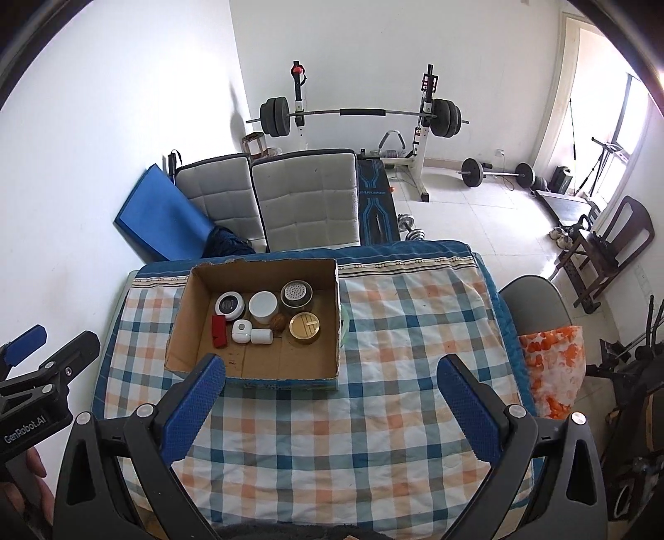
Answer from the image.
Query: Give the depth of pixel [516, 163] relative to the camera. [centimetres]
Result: Approximately 210.3 centimetres.
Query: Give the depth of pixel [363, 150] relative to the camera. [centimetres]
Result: Approximately 212.6 centimetres.
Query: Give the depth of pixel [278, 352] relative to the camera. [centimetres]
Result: Approximately 50.9 centimetres.
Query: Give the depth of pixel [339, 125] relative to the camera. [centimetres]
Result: Approximately 191.3 centimetres.
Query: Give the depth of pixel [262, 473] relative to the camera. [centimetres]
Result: Approximately 36.0 centimetres.
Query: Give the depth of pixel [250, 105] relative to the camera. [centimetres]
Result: Approximately 168.9 centimetres.
